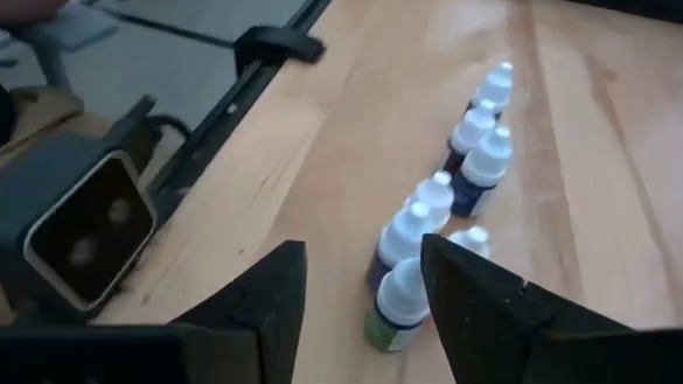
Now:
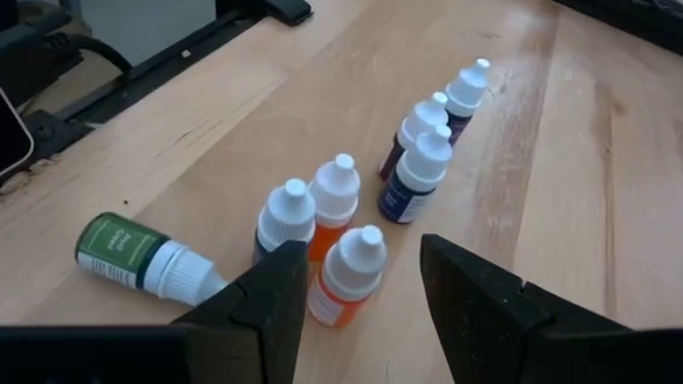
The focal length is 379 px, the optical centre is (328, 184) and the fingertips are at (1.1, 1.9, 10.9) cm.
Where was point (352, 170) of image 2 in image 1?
[447, 184]
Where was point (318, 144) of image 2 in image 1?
[378, 165]
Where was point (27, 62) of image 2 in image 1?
[135, 148]
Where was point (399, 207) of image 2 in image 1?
[471, 203]
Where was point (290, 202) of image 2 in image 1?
[416, 219]
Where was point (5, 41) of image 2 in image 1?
[121, 135]
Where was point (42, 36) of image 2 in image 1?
[141, 123]
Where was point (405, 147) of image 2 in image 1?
[465, 152]
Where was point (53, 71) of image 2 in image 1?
[148, 151]
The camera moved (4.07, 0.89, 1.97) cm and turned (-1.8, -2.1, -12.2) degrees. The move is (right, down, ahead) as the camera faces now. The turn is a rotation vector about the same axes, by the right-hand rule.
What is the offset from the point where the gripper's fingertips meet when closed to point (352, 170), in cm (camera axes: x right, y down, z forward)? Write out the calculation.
In image 1: (447, 184)
Lens distortion: small
Without the rotation = (447, 184) rotated by (1.8, 2.1, 12.2) degrees = (461, 199)
Shift in x = 461 − 352 = 109 px
Pixels from centre = 461 − 328 = 133 px
Depth = (focal length × move right − pixels from centre × move ahead) ÷ shift = (379 × 4.07 − 133 × 1.97) ÷ 109 = (1542.53 − 262.01) ÷ 109 = 1280.52 ÷ 109 = 11.7 cm
Right of the camera = (x − centre x) × depth ÷ focal length = (352 − 328) × 11.7 ÷ 379 = 0.7 cm
Down from the camera = (y − centre y) × depth ÷ focal length = (170 − 184) × 11.7 ÷ 379 = -0.4 cm
From the fingertips = (right, down, depth) − fingertips = (0.7, -0.4, 11.7) − (1.1, 1.9, 10.9) = (-0.4, -2.3, 0.8) cm
Between the fingers? no
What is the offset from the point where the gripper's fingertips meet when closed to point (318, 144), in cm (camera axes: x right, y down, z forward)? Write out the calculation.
In image 1: (378, 165)
Lens distortion: small
Without the rotation = (378, 165) rotated by (1.8, 2.1, 12.2) degrees = (396, 166)
Shift in x = 396 − 318 = 78 px
Pixels from centre = 396 − 328 = 68 px
Depth = (focal length × move right − pixels from centre × move ahead) ÷ shift = (379 × 4.07 − 68 × 1.97) ÷ 78 = (1542.53 − 133.96) ÷ 78 = 1408.57 ÷ 78 = 18.1 cm
Right of the camera = (x − centre x) × depth ÷ focal length = (318 − 328) × 18.1 ÷ 379 = -0.5 cm
Down from the camera = (y − centre y) × depth ÷ focal length = (144 − 184) × 18.1 ÷ 379 = -1.9 cm
From the fingertips = (right, down, depth) − fingertips = (-0.5, -1.9, 18.1) − (1.1, 1.9, 10.9) = (-1.6, -3.8, 7.2) cm
Between the fingers? no
